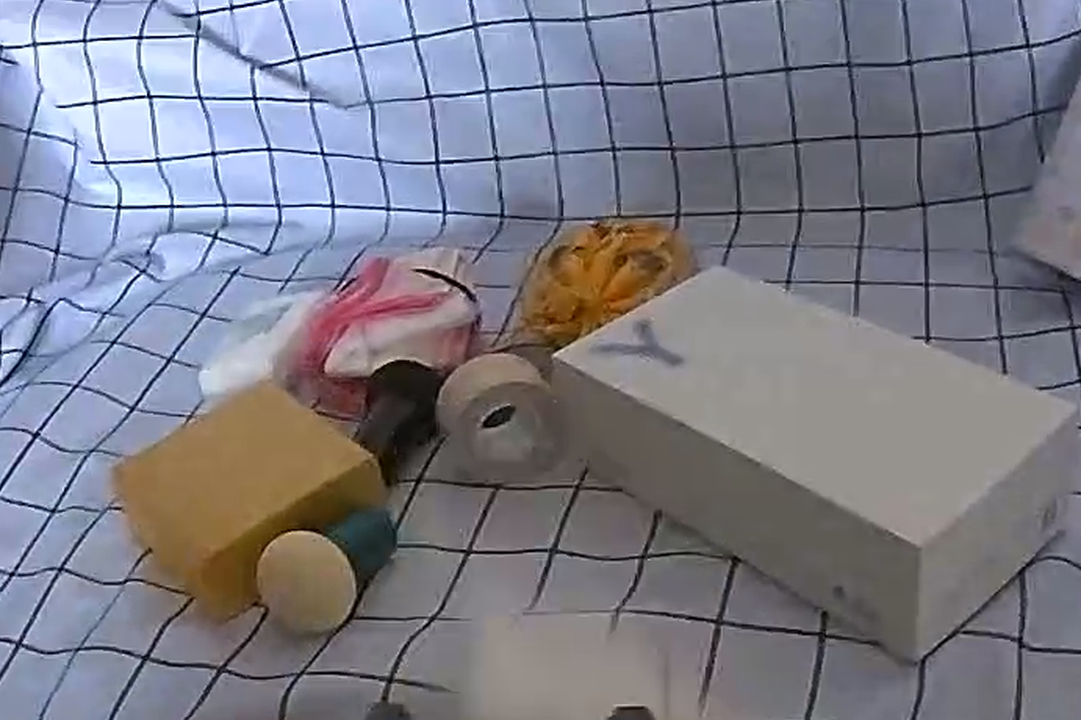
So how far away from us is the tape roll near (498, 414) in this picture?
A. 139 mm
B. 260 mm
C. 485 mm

C

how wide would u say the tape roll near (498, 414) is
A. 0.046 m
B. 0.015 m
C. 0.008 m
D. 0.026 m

A

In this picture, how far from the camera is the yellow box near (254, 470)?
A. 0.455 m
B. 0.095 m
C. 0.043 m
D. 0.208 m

A

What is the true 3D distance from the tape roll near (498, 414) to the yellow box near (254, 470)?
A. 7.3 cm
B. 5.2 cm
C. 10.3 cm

C

